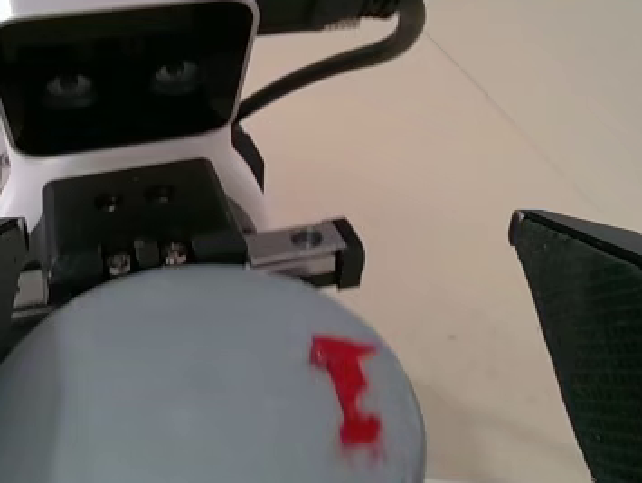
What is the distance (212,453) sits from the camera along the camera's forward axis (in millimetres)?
71

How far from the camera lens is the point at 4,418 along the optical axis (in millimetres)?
75

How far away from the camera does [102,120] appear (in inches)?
4.74

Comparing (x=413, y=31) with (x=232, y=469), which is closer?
(x=232, y=469)

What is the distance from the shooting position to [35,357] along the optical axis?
80 mm

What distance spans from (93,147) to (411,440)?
8.1 centimetres

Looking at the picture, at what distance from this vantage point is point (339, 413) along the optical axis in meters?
0.076

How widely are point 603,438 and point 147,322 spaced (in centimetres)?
5.4

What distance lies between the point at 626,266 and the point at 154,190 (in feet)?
0.277

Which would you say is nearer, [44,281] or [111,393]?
[111,393]

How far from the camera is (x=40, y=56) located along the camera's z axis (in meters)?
0.100

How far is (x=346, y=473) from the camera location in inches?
2.83

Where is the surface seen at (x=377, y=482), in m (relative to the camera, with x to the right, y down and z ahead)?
(0.005, 0.023, 0.072)

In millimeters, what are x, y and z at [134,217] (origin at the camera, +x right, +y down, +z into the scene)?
(-35, -4, 128)

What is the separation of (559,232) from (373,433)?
0.039 m

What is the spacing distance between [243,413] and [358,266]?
6.9 centimetres

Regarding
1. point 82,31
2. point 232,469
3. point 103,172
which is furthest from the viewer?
point 103,172

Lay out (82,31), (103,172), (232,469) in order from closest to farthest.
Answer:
1. (232,469)
2. (82,31)
3. (103,172)

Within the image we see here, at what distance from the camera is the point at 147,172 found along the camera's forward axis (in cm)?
13.6

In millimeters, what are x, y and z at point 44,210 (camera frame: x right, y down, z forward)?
(-52, -6, 127)

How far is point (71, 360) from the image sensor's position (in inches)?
3.14

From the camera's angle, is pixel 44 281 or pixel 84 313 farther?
pixel 44 281
